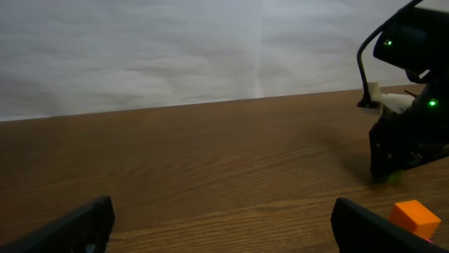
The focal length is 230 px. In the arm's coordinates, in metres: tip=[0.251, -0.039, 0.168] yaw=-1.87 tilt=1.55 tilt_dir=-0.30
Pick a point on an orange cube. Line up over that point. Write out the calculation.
Orange cube: at (410, 216)
Spot straight below the gripper: below the image
Gap right in the image ≈ 0.179 m
Gap up in the image ≈ 0.096 m
Image right, in the arm's axes = (cos(yaw), sin(yaw)) = (cos(-1.87), sin(-1.87)) = (-0.295, -0.956)
Image up, in the arm's axes = (-sin(yaw), cos(yaw)) = (0.956, -0.295)
Move = gap right × image right + gap up × image up = 0.179 × (-0.295, -0.956) + 0.096 × (0.956, -0.295) = (0.039, -0.199) m
New position = tip + move = (0.251, -0.039) + (0.039, -0.199) = (0.290, -0.238) m
Distance to move = √(0.039² + (-0.199)²) = 0.203 m
Lined up before the move (within 0.02 m)? 0.203 ≥ 0.02, so no
